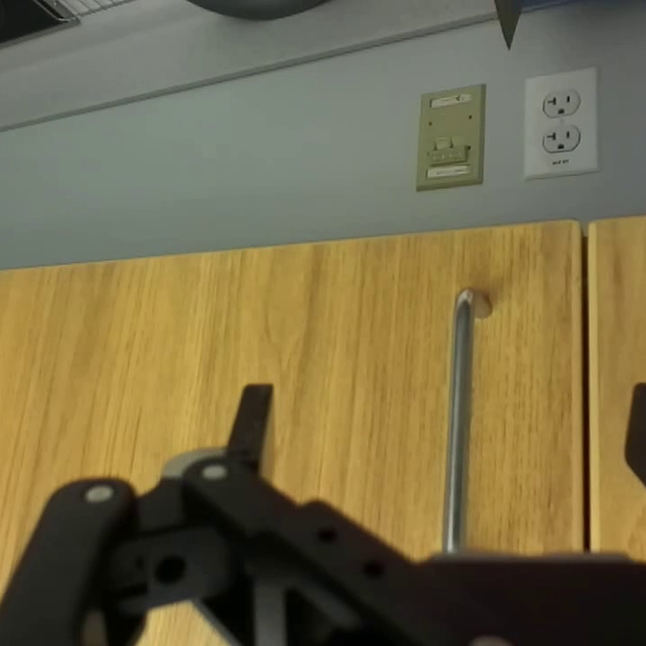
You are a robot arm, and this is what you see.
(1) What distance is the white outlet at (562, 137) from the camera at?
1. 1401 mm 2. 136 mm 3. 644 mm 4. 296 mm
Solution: 3. 644 mm
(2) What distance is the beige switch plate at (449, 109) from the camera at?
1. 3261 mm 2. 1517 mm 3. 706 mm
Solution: 3. 706 mm
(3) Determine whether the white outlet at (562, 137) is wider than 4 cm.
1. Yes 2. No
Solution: 1. Yes
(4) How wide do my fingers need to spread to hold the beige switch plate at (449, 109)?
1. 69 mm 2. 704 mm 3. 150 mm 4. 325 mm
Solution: 1. 69 mm
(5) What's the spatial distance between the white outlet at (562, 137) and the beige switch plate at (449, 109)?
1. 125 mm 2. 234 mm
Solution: 1. 125 mm
